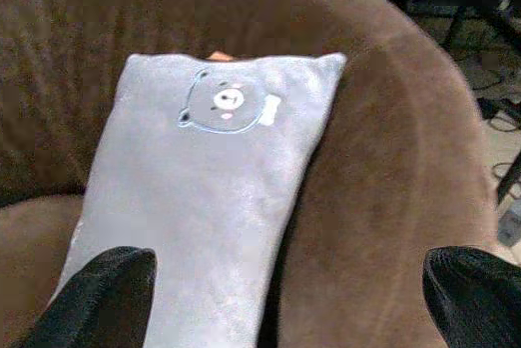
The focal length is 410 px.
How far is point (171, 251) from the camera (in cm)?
39.8
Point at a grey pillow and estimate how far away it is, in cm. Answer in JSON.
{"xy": [209, 142], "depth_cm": 40.1}
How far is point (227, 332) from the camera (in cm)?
39.1
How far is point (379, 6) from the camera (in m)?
0.46
